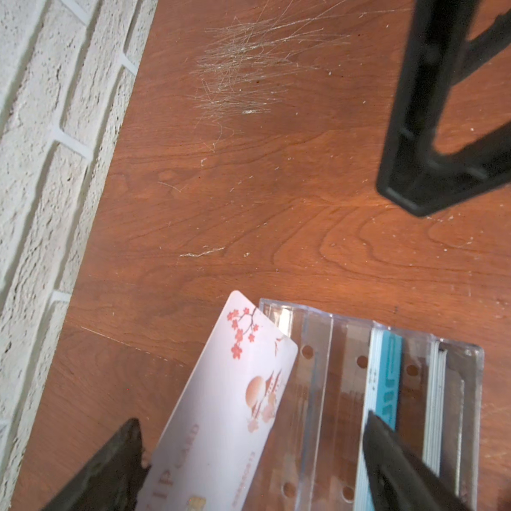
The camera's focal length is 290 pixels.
how far left-right is the white blossom card at <228, 398> relative to the hand
left 8 mm
Along the gripper's pointing direction, how far is the fingertip plane from the white blossom card at <228, 398>?
approximately 15 mm
